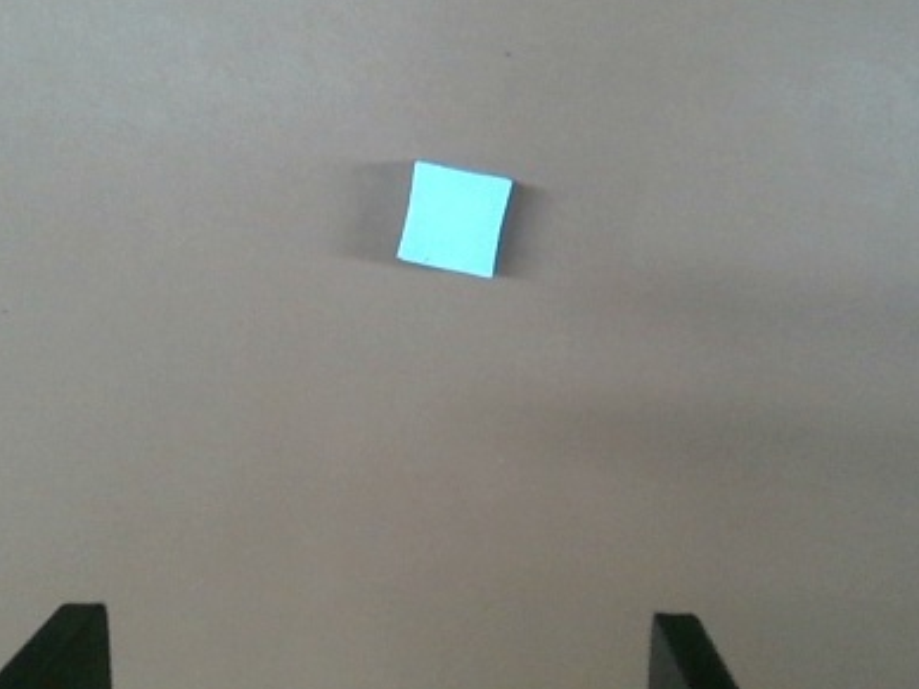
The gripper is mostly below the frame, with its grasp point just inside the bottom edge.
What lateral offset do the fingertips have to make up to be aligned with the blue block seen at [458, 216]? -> Right: 0.021 meters
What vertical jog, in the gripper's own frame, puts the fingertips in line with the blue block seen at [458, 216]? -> Up: 0.089 meters
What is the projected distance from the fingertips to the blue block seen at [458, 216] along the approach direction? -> 0.393 meters
